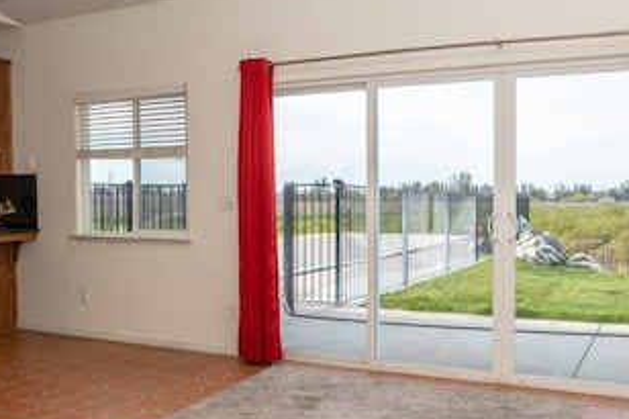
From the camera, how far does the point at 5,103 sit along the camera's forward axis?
628 cm

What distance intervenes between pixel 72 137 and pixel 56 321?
5.65 ft

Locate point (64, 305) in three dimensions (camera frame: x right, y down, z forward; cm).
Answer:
(-229, 90, 606)

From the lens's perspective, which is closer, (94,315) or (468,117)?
(468,117)

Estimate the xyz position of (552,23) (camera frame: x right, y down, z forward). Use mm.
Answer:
(1511, -1172, 3892)

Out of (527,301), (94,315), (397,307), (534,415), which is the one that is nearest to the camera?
(534,415)

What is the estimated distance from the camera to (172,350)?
5.37 m

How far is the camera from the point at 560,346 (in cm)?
476

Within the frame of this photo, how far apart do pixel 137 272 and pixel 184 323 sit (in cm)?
64

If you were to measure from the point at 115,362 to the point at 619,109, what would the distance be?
4.05 metres

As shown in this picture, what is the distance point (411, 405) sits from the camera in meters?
3.77

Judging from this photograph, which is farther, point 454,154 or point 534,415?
point 454,154

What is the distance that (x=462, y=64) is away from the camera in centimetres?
417

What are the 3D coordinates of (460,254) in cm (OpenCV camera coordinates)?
(106, 33, 444)

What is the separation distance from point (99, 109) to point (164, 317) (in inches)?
78.0

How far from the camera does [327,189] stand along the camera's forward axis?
5301mm

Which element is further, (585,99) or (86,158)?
(86,158)

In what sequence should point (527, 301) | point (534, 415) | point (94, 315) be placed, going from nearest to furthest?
point (534, 415) → point (527, 301) → point (94, 315)

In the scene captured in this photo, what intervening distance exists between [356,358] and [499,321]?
45.1 inches

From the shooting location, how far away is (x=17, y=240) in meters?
6.08

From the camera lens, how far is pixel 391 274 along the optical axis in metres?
4.66

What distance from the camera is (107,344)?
18.5ft

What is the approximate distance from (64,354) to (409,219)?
2.99 meters
